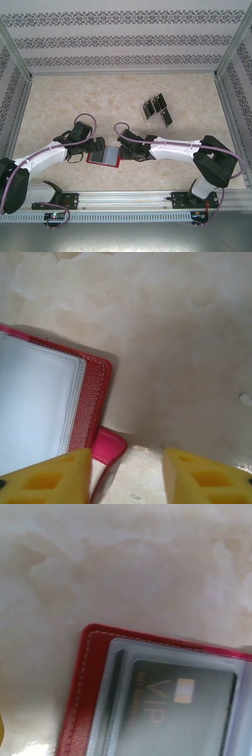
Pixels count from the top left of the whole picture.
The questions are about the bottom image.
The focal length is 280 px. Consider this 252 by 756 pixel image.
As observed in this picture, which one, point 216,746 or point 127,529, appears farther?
point 216,746

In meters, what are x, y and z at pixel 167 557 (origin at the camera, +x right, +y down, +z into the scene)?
(0.019, -0.034, 0.128)

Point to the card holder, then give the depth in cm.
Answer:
(86,695), 12.4 cm

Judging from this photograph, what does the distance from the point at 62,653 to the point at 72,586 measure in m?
0.029

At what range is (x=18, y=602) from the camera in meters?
0.114

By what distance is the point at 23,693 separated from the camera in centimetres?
11.8

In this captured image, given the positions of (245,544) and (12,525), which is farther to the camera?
(245,544)

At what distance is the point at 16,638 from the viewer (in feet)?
0.379

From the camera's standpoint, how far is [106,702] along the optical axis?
126 mm

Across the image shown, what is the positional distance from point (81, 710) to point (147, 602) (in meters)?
0.056

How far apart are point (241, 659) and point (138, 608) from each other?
6.1cm

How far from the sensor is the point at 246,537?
0.452 feet

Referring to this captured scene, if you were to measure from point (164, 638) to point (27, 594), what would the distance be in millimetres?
63

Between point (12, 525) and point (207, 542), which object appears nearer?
point (12, 525)

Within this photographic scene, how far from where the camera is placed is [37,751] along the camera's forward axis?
0.400ft

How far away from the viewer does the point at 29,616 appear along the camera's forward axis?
11.6 centimetres

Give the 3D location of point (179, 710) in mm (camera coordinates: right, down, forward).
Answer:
(26, 39, 135)

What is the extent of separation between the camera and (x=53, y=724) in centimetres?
12.2
